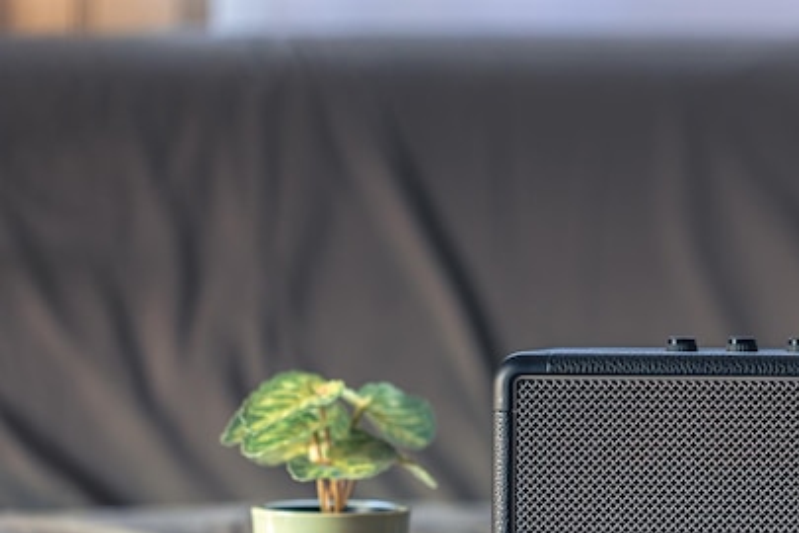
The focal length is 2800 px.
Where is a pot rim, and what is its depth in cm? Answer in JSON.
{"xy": [316, 508], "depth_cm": 156.2}
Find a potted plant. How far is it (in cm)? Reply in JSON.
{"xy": [334, 528], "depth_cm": 150.4}
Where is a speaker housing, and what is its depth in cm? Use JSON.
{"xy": [738, 506], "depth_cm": 140.2}
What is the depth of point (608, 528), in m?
1.407
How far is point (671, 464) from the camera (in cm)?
140.6
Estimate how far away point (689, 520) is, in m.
1.405
